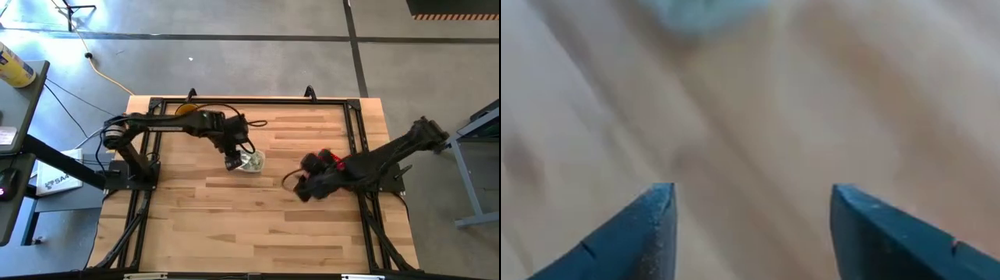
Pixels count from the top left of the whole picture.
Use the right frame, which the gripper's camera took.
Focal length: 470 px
From the camera, how far is the spot at x=862, y=170 in centimetres? -> ~27.7 centimetres
50 centimetres: is the spot at x=547, y=180 farther than that from the camera? Reply YES or NO. -> NO
the camera and the spot at x=748, y=125 less than 13 centimetres apart? Reply YES or NO. -> NO
Can you tell how far the spot at x=725, y=208 is from the camera in centimetres? -> ~26.9 centimetres
The spot at x=669, y=115 to the spot at x=862, y=170, how far in centimetres? -> ~11.7 centimetres
The spot at x=751, y=266 — depth in centimetres? -> ~26.2 centimetres
